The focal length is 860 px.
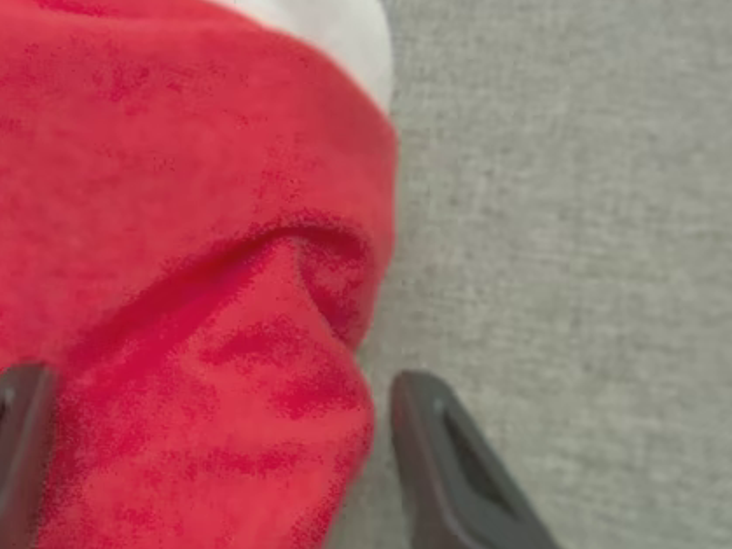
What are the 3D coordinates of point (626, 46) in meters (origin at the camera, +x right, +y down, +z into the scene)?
(0.048, -0.042, 0.174)

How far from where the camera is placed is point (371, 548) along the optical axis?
108mm

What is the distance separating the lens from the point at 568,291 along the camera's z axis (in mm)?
135

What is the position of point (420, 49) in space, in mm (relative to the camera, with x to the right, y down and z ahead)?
(9, -43, 171)

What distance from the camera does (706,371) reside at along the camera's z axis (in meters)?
0.127

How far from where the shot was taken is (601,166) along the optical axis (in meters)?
0.152

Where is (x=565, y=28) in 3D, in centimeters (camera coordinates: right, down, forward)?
(3.7, -4.7, 17.7)

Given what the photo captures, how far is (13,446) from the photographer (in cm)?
8.4

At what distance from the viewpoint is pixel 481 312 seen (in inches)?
5.18

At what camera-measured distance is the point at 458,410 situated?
10.1 cm

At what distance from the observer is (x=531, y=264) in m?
0.138

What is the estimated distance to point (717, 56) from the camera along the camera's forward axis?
6.80 inches
